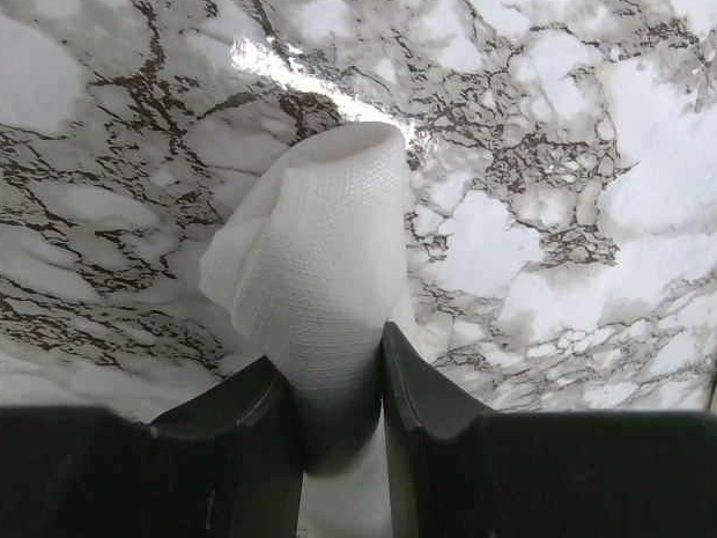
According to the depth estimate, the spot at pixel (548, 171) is 0.182 m from the camera.
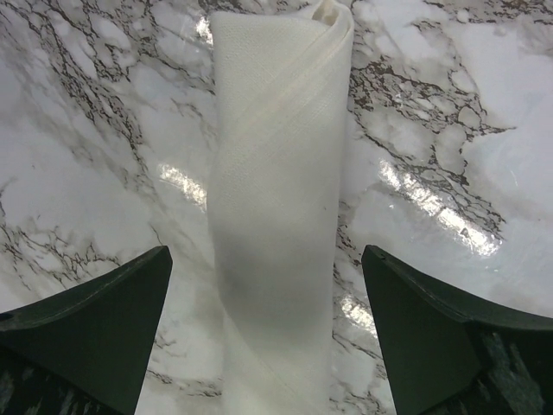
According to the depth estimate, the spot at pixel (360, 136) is 0.179 m from the camera.
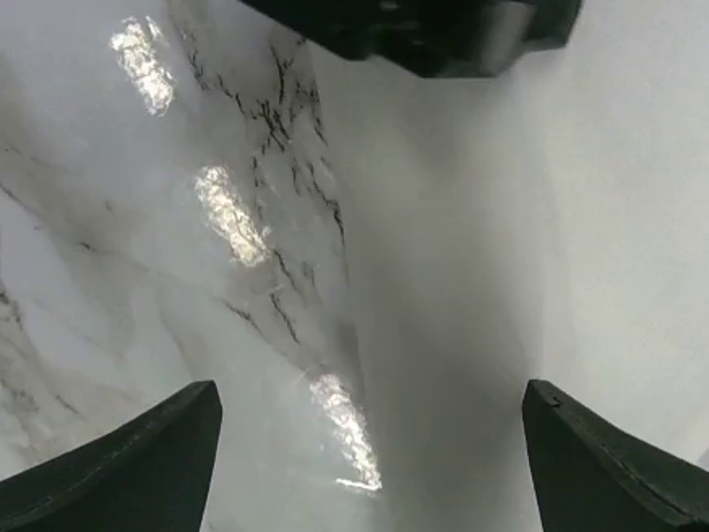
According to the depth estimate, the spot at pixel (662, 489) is 0.079 m from the camera.
